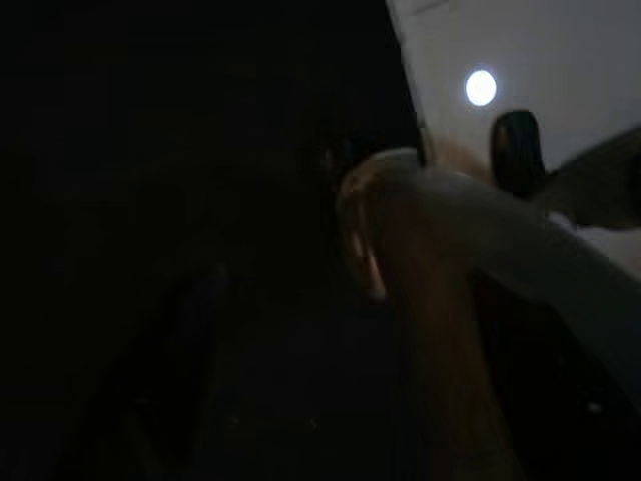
Give the depth of point (502, 123) relative to the camera. [cm] 55.1 cm.
Give the depth of point (459, 37) relative to the camera. [cm] 60.0 cm.
Give the depth of point (185, 319) relative to the camera. [cm] 8.3 cm.
Give the depth of point (392, 44) relative to the camera. [cm] 56.5 cm.
Give the depth of point (400, 42) relative to the camera. [cm] 57.3 cm.
Give the depth of point (462, 139) relative to the camera. [cm] 59.6 cm.
How far into the scene is point (577, 19), counting from the camera? [cm] 59.5 cm.
